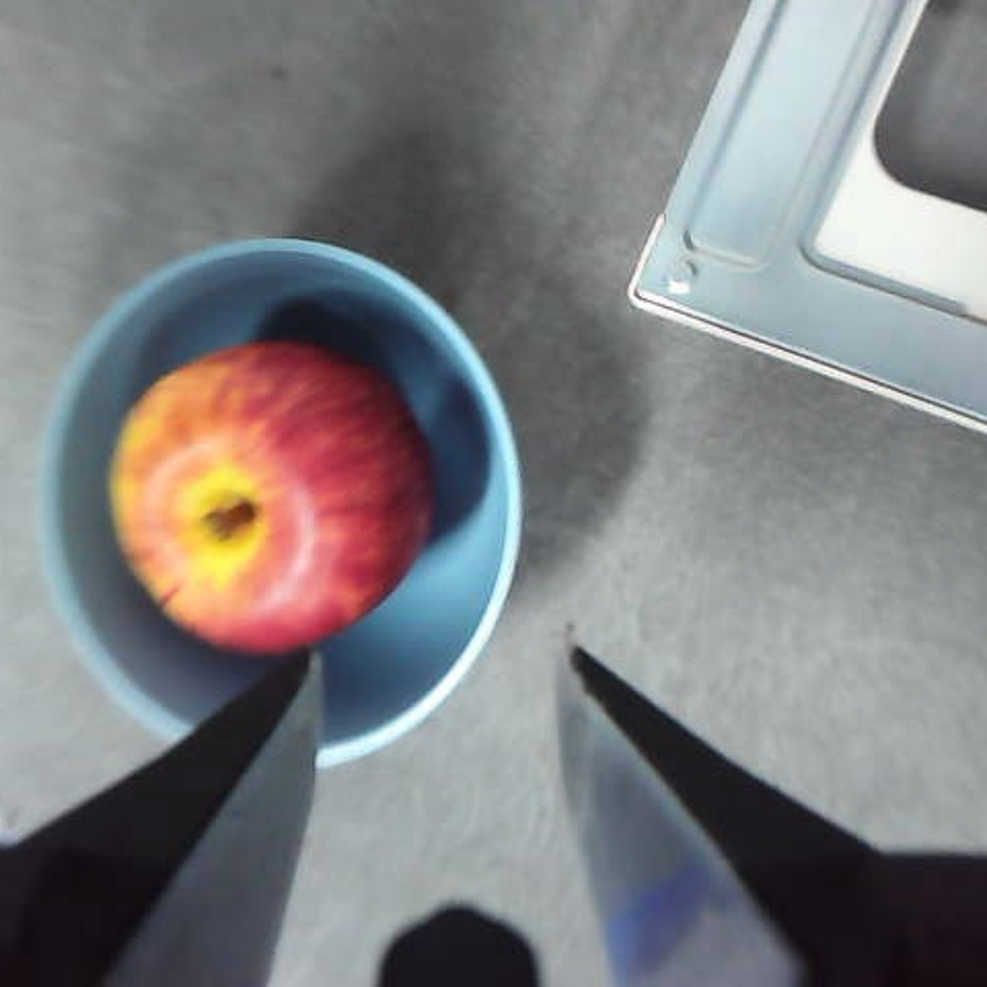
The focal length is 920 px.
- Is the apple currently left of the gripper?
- yes
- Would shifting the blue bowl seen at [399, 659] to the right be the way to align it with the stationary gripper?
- yes
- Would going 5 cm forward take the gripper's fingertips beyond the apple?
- no
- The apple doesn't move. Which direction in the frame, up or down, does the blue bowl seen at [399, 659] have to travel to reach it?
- up
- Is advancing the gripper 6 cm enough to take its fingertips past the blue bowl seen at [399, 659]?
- no
